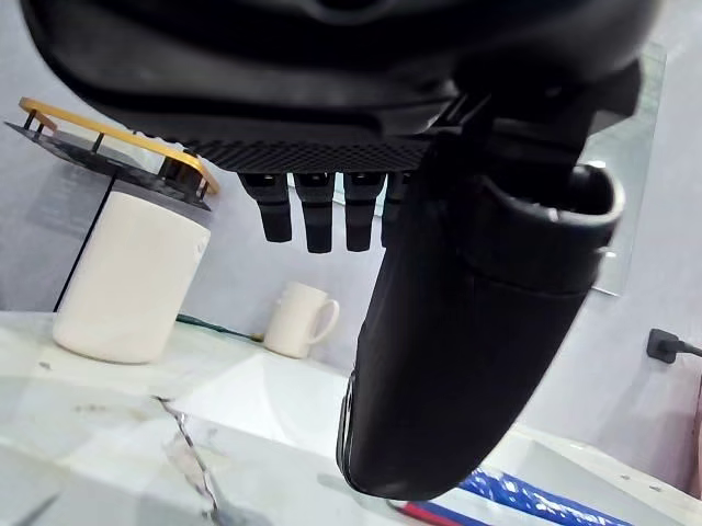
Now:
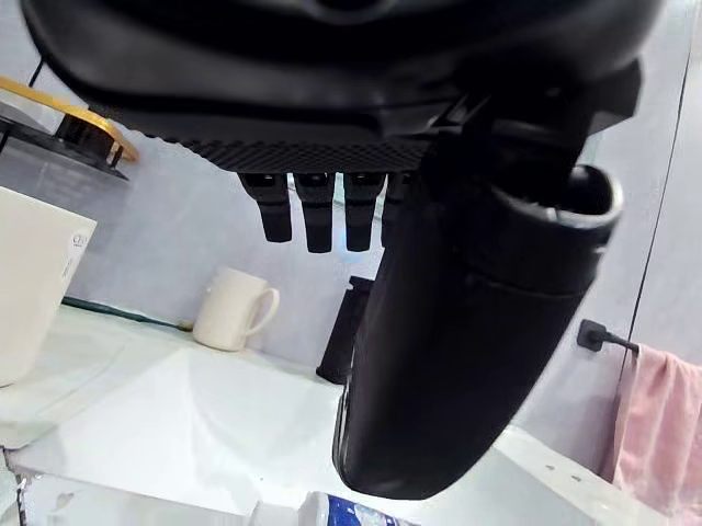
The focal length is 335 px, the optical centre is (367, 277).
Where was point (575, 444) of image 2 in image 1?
[655, 464]
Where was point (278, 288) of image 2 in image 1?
[337, 300]
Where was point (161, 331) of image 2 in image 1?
[239, 340]
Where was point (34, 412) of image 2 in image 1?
[168, 381]
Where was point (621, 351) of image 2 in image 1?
[697, 362]
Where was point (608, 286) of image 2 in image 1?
[676, 293]
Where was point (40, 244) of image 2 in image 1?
[177, 246]
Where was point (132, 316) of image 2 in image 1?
[215, 327]
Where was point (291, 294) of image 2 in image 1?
[349, 306]
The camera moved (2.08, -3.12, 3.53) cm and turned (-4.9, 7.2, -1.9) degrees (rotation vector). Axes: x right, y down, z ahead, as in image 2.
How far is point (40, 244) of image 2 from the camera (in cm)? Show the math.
In image 1: (177, 246)
Lens distortion: small
With the camera's turn undone = (177, 246) rotated by (4.9, -7.2, 1.9) degrees = (115, 205)
Parallax in x = 115 - 40 = 75 px
Pixels from centre = 115 - 367 = -252 px
Depth = (focal length * move right - pixels from centre * move ahead) / parallax = (335 * 2.08 - (-252) * 3.53) / 75 = (696.8 - (-889.56)) / 75 = 1586.36 / 75 = 21.2 cm
